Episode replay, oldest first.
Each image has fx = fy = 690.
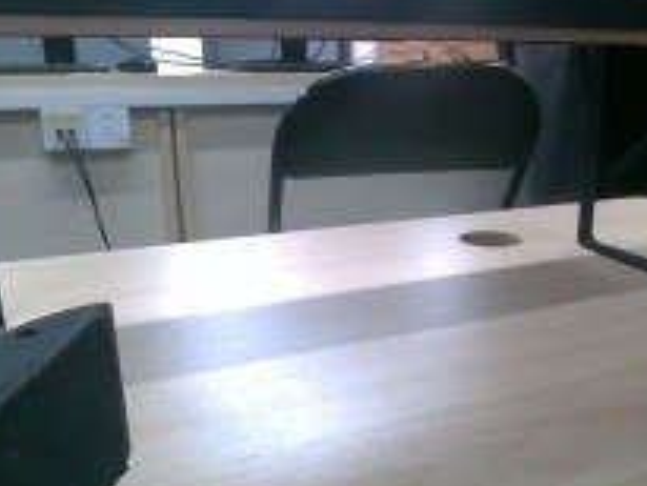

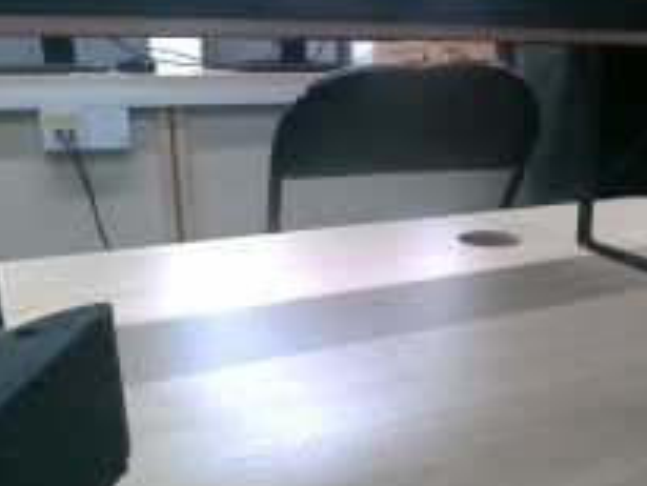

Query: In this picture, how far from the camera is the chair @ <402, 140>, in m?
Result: 1.104
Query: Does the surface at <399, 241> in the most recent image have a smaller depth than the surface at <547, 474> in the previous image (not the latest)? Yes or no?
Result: no
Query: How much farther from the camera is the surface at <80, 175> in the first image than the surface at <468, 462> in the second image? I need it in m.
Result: 1.271
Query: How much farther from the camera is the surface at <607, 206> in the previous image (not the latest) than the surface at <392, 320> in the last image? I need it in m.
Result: 0.299
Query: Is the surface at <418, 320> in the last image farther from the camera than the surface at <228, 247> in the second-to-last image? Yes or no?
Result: no
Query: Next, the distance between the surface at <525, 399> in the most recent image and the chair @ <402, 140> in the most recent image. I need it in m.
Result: 0.826
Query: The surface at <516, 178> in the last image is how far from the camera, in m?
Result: 1.280
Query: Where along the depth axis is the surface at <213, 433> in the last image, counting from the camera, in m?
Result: 0.293
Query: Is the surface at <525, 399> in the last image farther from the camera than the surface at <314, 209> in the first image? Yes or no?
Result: no
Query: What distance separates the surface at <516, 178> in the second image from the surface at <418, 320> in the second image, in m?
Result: 0.928
